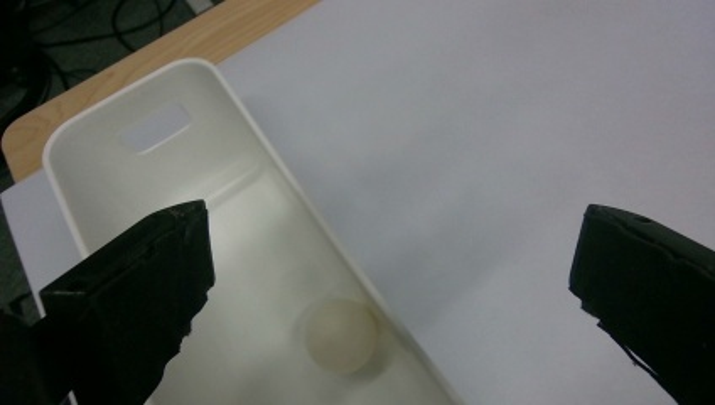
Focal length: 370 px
[INFO] width of the small pale ball in scene: 4.2 cm
[INFO] the small pale ball depth: 20.7 cm
